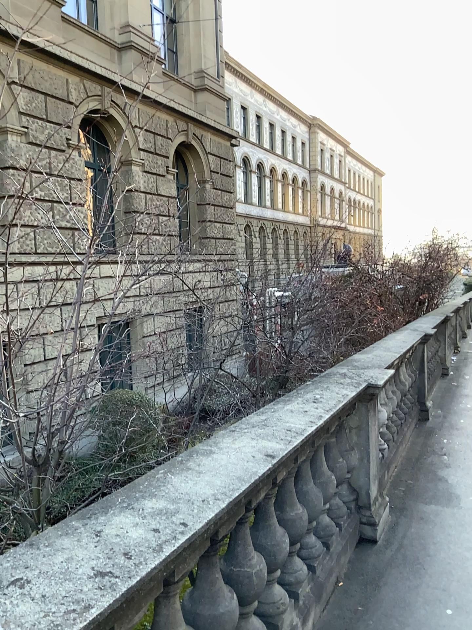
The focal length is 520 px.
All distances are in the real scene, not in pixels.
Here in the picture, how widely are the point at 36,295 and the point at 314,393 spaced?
157cm

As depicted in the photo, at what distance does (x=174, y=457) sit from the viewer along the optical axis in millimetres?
1842

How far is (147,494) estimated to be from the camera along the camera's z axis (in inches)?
58.2

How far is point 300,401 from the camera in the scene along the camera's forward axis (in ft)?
8.59

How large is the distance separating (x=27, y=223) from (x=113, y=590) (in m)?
1.05

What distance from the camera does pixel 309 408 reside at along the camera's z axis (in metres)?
2.49

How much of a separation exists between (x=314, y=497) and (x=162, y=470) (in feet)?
4.49

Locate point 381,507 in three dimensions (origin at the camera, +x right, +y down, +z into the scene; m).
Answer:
(1.04, 1.42, 3.72)

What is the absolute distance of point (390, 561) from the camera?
10.1ft

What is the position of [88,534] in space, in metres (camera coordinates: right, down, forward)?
(-0.35, 0.55, 1.26)

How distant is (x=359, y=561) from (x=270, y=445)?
64.1 inches

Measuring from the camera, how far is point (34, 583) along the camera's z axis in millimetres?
1060

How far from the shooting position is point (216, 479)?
5.25 ft

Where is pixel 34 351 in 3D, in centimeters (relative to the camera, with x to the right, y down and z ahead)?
(-75, 16, 194)

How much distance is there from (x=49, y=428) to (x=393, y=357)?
273 centimetres

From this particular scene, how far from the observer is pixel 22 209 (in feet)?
5.67

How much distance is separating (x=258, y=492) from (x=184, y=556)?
62 cm

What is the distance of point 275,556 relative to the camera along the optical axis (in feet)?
7.20
